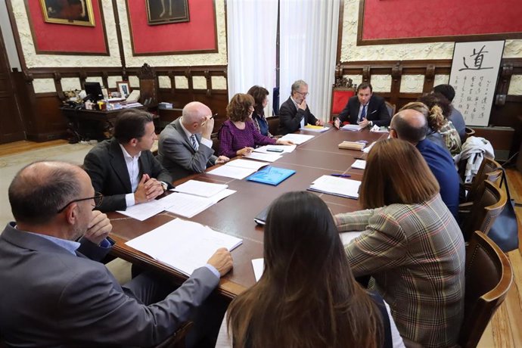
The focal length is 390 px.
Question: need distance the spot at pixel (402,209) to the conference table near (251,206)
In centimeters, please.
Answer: 81 centimetres

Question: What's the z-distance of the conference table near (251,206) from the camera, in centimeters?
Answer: 200 centimetres

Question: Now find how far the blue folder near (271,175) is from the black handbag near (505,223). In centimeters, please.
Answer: 129 centimetres

